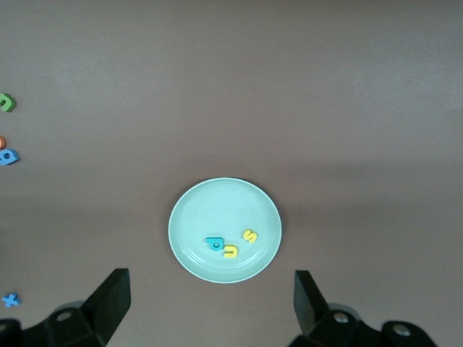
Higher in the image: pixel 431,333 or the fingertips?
the fingertips

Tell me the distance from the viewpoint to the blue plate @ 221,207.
~19.8 inches

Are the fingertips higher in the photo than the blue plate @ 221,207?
no

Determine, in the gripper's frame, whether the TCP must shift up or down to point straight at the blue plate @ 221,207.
down

